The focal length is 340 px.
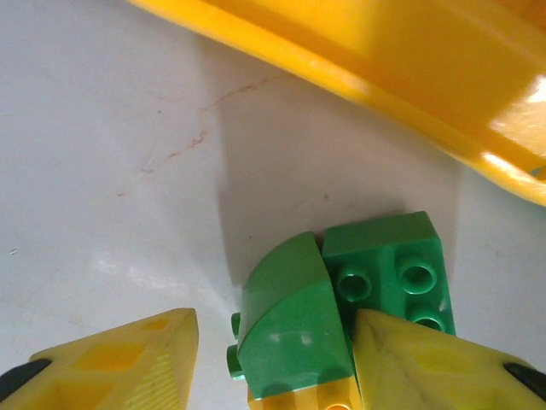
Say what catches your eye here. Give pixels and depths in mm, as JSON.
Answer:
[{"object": "curved green lego", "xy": [290, 312], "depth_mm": 84}]

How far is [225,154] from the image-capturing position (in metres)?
0.103

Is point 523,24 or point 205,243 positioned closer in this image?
point 523,24

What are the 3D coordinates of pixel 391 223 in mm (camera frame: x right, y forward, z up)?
(37, 104, -6)

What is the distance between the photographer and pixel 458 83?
61mm

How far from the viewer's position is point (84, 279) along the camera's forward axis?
0.373 feet

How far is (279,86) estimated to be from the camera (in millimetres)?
98

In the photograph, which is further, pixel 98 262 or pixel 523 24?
pixel 98 262

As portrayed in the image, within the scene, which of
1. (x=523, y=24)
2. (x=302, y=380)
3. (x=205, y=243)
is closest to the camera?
(x=523, y=24)

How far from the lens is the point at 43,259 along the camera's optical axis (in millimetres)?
111

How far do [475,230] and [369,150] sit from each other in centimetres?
4.7

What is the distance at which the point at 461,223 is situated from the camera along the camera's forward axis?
112mm

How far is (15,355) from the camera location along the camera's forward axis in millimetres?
121

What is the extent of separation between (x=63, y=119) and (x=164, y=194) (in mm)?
36

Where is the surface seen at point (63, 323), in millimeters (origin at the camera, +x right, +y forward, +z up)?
(-74, 118, -42)

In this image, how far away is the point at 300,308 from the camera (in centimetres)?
8.4

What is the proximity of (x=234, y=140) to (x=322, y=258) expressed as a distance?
1.72 inches

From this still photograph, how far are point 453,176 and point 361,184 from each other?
1.18 inches
